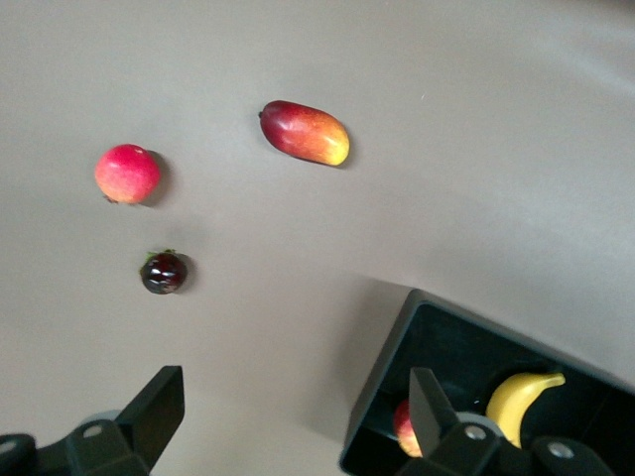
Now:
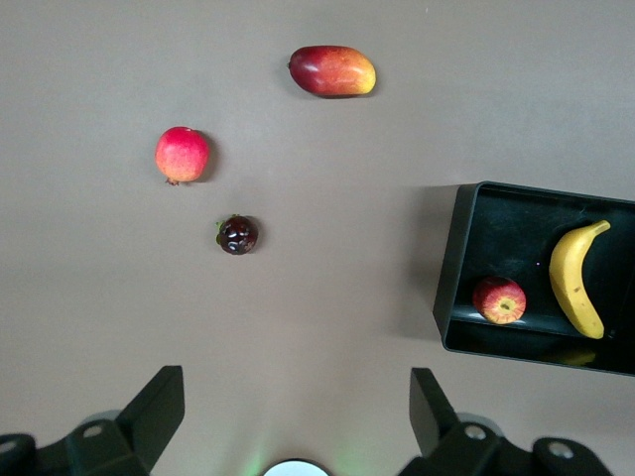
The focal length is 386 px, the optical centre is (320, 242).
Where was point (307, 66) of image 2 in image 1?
[276, 121]
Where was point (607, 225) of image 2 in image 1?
[561, 380]
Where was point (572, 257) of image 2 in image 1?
[513, 405]
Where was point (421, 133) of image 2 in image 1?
[385, 221]
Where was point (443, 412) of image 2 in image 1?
on the gripper
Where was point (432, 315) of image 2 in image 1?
[349, 417]
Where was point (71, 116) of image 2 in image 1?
[34, 101]
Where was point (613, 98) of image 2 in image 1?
[600, 244]
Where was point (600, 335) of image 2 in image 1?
out of view
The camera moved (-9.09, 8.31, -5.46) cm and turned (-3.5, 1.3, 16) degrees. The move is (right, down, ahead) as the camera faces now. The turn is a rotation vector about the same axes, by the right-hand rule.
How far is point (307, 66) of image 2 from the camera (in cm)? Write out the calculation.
Match in image 1: (276, 121)
Lens distortion: small
Corrected for the turn = (276, 121) rotated by (3.5, -1.3, -16) degrees = (230, 113)
Disparity in x = 230 - 307 = -77 px
Pixels from centre = 230 - 320 = -90 px
Depth = (focal length * move right - pixels from centre * move ahead) / disparity = (386 * (-9.09) - (-90) * (-5.46)) / (-77) = (-3508.74 - 491.4) / (-77) = -4000.14 / (-77) = 51.9 cm
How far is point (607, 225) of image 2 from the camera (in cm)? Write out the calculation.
Match in image 1: (561, 380)
Lens distortion: small
Corrected for the turn = (561, 380) rotated by (3.5, -1.3, -16) degrees = (570, 285)
Disparity in y = 285 - 225 = 60 px
Pixels from centre = 285 - 242 = 43 px
Depth = (focal length * move down - pixels from centre * move ahead) / disparity = (386 * 8.31 - 43 * (-5.46)) / 60 = (3207.66 - (-234.78)) / 60 = 3442.44 / 60 = 57.4 cm
